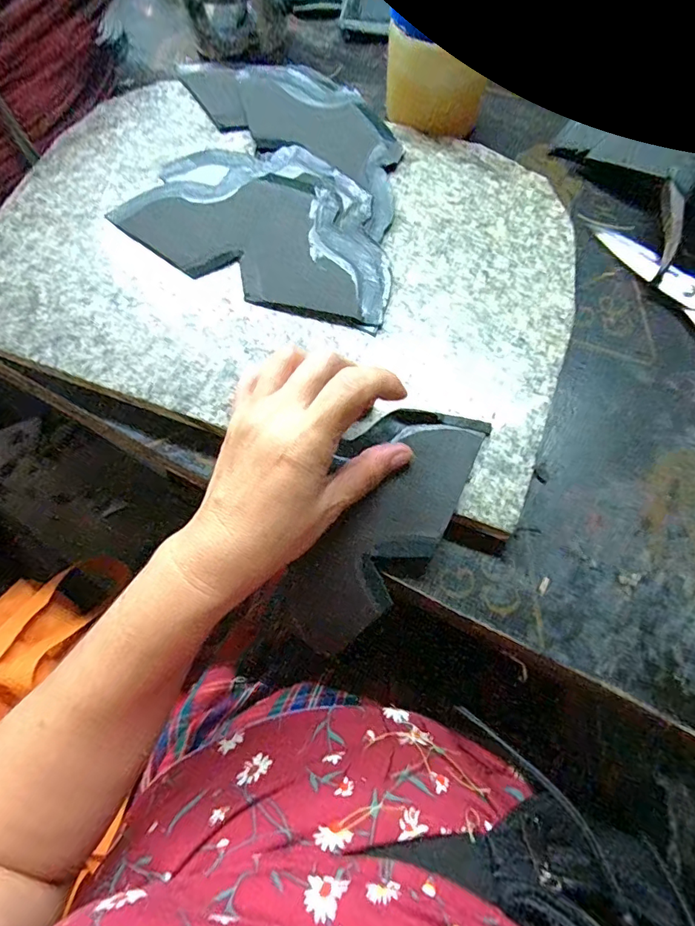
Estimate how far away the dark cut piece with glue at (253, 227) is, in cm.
32.8
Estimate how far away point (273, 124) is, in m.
0.353
